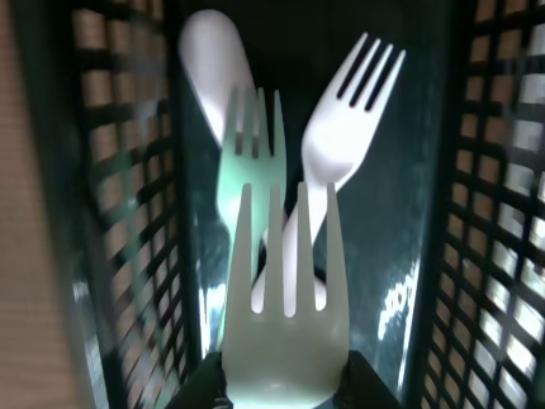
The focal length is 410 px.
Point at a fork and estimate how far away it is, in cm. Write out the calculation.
Location: (284, 353)
Edge pixels: (225, 318), (347, 321)
Apparent span = sqrt((347 - 225)^2 + (321 - 318)^2) = 122 px
True span: about 2.6 cm
Depth = focal length * true span / apparent span = 410 * 2.6 / 122 = 8.7 cm
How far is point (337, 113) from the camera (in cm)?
15.5
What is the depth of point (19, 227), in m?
0.177
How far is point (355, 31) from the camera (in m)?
0.149
